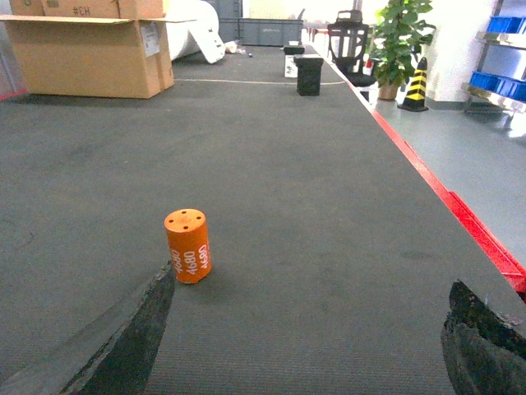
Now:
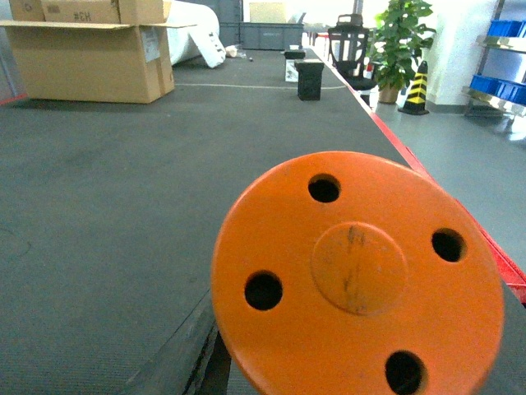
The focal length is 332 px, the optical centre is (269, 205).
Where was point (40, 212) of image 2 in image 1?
[42, 204]
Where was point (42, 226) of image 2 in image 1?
[44, 218]
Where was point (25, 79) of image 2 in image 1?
[25, 74]
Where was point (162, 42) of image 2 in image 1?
[161, 37]
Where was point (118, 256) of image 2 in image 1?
[119, 246]
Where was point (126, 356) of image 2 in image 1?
hidden
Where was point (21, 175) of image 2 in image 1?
[23, 168]
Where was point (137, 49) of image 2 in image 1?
[137, 44]
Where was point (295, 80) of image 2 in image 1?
[294, 75]
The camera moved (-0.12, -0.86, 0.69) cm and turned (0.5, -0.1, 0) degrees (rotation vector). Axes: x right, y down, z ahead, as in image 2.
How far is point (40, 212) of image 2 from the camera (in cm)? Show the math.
In image 1: (42, 204)
Lens distortion: small
Without the rotation = (42, 204) rotated by (-0.5, 0.1, 0) degrees = (43, 207)
Shift in y = 207 − 212 = -5 px, too small to triangulate
Estimated depth ≈ 54.2 cm
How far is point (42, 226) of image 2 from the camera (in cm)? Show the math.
In image 1: (44, 218)
Lens distortion: small
Without the rotation = (44, 218) rotated by (-0.5, 0.1, 0) degrees = (45, 221)
Shift in y = 221 − 226 = -5 px, too small to triangulate
Estimated depth ≈ 50.6 cm
